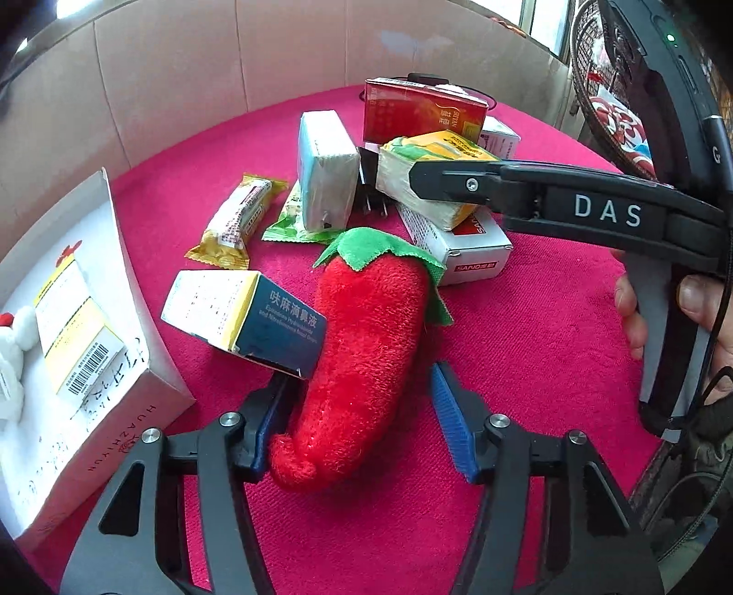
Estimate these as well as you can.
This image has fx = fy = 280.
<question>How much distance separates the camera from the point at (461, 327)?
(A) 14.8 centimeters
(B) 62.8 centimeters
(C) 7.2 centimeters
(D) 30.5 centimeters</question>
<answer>A</answer>
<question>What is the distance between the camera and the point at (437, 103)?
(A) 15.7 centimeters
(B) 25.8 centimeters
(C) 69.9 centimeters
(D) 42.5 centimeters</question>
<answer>A</answer>
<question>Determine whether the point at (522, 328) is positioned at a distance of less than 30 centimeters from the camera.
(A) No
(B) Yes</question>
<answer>B</answer>
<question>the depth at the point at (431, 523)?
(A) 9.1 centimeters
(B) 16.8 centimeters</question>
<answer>A</answer>
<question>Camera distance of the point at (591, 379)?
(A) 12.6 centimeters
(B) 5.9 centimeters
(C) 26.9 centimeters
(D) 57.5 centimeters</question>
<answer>A</answer>
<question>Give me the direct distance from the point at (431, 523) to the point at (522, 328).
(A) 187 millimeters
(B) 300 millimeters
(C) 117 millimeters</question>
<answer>C</answer>
